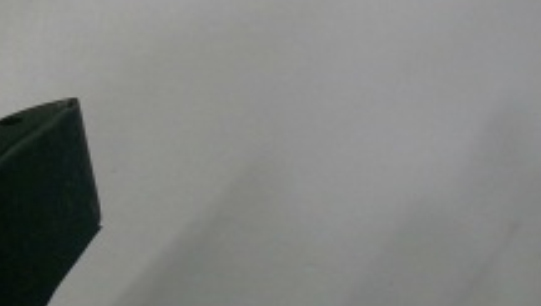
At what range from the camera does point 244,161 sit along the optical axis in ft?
0.438

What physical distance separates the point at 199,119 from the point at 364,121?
1.64 inches

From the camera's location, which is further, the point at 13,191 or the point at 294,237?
the point at 294,237

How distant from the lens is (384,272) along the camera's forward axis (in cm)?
11.9

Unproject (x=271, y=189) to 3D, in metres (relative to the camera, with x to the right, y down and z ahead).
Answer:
(0.001, 0.009, 0.130)

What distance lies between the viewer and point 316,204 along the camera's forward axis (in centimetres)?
12.7

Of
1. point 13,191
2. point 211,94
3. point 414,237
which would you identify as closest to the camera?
point 13,191

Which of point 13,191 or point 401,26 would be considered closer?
point 13,191

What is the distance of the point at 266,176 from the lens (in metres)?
0.131

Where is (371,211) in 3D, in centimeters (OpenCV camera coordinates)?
(2.4, 1.4, 12.5)

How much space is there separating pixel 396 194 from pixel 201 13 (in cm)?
7.4

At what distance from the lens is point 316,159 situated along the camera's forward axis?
132mm

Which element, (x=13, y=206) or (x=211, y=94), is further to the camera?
(x=211, y=94)

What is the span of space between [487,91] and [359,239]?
0.052 metres

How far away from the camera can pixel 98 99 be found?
0.476 feet

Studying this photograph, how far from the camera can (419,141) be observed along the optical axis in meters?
0.131

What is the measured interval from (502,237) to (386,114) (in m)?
0.040

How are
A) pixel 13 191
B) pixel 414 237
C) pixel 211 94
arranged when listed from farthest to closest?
1. pixel 211 94
2. pixel 414 237
3. pixel 13 191

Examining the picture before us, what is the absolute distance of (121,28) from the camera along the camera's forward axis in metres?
0.154

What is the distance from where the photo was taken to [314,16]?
0.150 meters

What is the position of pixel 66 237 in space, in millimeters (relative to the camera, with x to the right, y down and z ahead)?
(-31, 13, 86)

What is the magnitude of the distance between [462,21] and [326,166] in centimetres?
5.8
